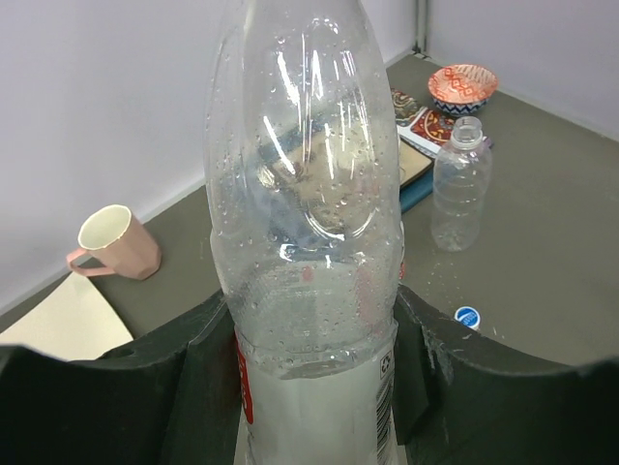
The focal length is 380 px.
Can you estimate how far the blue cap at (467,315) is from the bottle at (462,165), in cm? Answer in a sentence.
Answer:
Measured in 3D, the distance from the bottle at (462,165) to the blue cap at (467,315) is 18.8 centimetres.
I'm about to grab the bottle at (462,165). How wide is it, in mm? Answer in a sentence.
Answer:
The bottle at (462,165) has a width of 62 millimetres.
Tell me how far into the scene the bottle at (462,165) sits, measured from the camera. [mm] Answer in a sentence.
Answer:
In this image, the depth of the bottle at (462,165) is roughly 417 millimetres.
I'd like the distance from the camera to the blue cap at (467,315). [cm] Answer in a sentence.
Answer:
The camera sees the blue cap at (467,315) at a depth of 47.1 centimetres.
